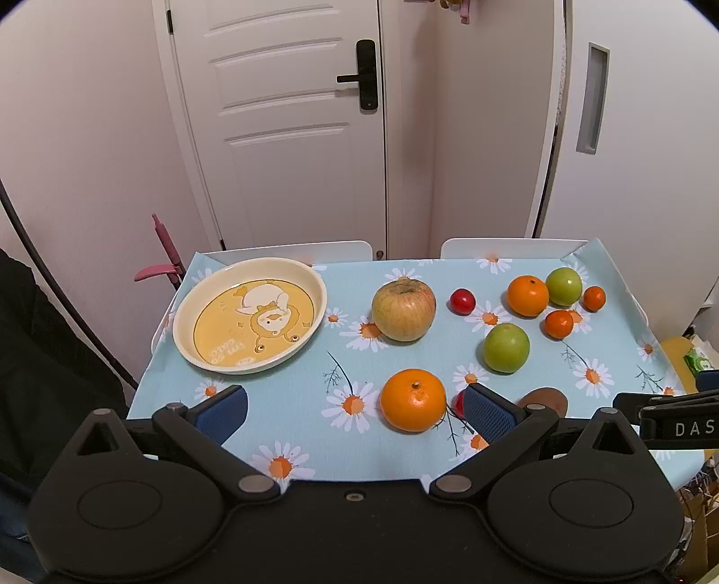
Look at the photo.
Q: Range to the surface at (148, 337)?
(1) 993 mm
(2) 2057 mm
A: 1
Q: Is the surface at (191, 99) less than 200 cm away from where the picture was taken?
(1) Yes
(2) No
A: 1
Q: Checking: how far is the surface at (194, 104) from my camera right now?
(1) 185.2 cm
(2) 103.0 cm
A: 2
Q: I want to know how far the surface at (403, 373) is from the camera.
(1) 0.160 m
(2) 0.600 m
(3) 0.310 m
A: 3
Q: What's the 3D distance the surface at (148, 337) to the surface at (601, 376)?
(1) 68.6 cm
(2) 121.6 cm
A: 2
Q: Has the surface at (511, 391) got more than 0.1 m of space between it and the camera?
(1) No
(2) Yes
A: 2
